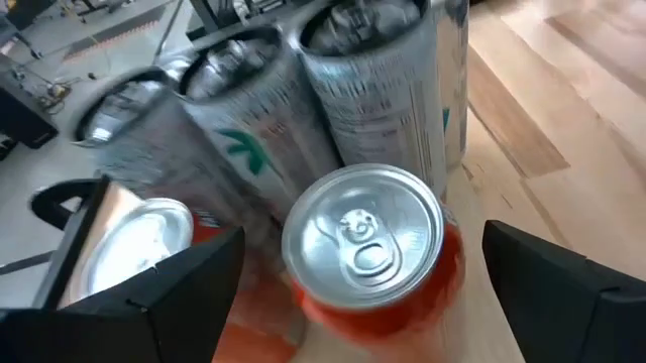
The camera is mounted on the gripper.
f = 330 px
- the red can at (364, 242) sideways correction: Right: 0.3 centimeters
